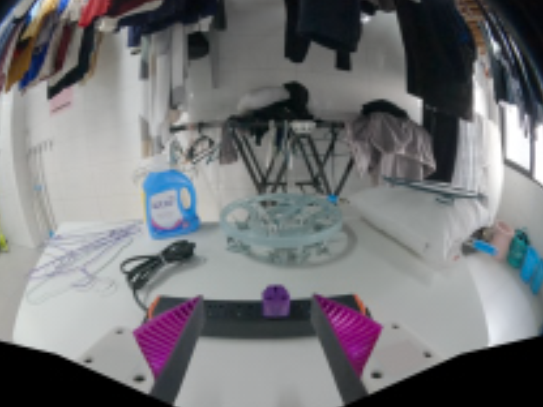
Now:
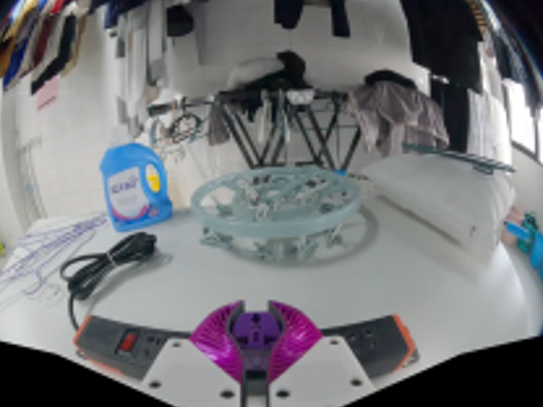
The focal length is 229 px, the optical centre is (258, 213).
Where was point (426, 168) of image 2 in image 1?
[396, 199]
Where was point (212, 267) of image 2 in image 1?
[237, 266]
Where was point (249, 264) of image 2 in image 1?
[263, 265]
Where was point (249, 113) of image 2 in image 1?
[256, 137]
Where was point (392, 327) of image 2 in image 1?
[352, 300]
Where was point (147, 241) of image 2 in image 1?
[188, 247]
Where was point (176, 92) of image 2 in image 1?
[192, 114]
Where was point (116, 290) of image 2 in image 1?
[166, 282]
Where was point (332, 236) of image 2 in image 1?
[321, 247]
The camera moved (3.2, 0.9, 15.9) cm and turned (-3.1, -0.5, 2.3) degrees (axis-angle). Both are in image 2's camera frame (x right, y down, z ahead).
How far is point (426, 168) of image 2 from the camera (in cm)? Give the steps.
Match in image 1: (396, 199)
Lens distortion: too large to triangulate
Estimated depth: about 35.0 cm
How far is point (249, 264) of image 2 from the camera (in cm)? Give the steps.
Match in image 1: (263, 265)
Lens distortion: small
Without the rotation = (263, 265) rotated by (3.1, 0.5, -2.3) degrees = (267, 252)
Disparity in x = 267 - 249 = 18 px
Pixels from centre = 267 - 258 = 9 px
Depth = (focal length * move right - pixels from centre * move ahead) / disparity = (229 * 3.2 - 9 * 15.9) / 18 = (732.8 - 143.1) / 18 = 589.7 / 18 = 32.8 cm
